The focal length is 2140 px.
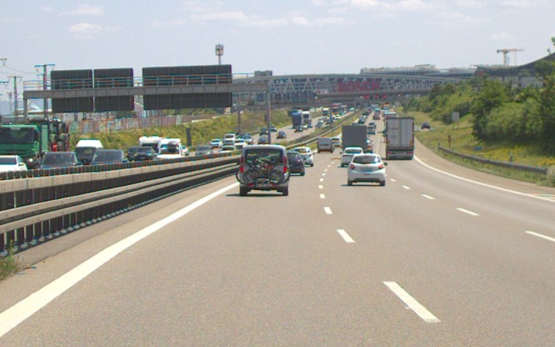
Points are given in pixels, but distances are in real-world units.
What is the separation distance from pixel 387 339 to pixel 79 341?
8.55ft

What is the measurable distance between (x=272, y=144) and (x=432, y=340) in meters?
57.2

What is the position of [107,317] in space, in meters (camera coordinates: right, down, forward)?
(-1.57, 1.33, 19.79)

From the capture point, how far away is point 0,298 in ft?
73.8

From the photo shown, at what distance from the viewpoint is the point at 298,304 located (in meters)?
22.1

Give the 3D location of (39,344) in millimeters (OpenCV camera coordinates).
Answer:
(-1906, 1361, 17162)

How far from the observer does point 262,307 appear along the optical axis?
21.6 metres

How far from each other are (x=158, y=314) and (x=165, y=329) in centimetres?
176

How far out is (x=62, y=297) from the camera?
22.6m

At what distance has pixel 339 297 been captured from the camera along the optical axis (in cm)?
2329

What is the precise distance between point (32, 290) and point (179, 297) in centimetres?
181

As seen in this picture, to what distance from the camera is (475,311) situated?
834 inches

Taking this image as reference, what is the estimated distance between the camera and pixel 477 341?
18.0m

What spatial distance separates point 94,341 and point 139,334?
846 millimetres

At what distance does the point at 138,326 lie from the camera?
19.1 metres

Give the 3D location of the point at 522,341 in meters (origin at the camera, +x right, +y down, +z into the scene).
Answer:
(2.06, 1.40, 17.98)

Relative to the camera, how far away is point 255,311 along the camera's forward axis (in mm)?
21005
